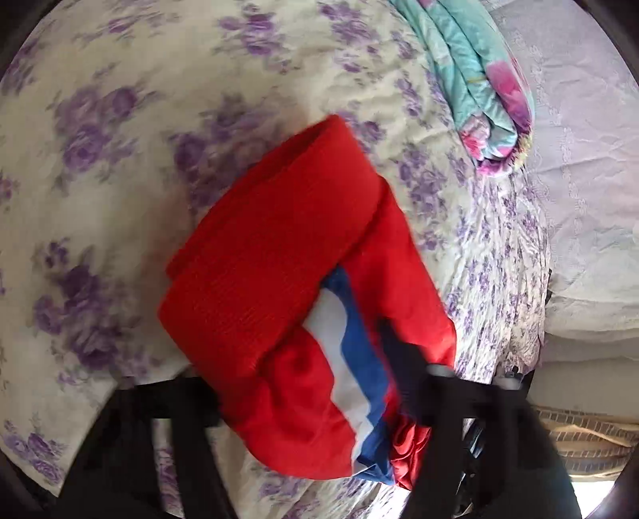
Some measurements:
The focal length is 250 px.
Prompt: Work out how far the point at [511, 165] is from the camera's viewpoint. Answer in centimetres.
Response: Roughly 23.7 centimetres.

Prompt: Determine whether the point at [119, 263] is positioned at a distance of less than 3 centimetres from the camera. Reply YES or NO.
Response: NO

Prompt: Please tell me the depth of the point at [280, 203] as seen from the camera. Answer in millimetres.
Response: Depth: 72 millimetres.

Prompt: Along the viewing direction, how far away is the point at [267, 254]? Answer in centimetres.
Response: Maybe 7.2 centimetres.

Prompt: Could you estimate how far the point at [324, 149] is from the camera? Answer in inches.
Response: Approximately 3.0 inches.

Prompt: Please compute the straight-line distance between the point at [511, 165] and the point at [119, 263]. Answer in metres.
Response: ~0.398 metres

